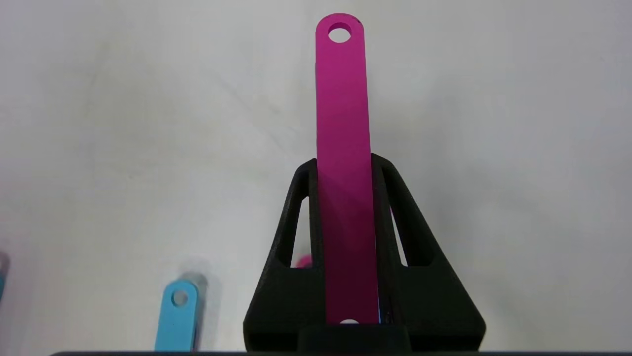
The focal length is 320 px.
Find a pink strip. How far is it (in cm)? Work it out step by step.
Location: (343, 140)
Opposite edges: (318, 170), (371, 167)
Span in pixels = sqrt((371 - 318)**2 + (170 - 167)**2) = 53 px
Actual span ~ 2.0 cm
Depth = focal length * actual span / span in pixels = 320 * 2.0 / 53 = 12.1 cm
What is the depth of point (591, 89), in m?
0.215
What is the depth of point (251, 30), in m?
0.233
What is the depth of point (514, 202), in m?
0.199
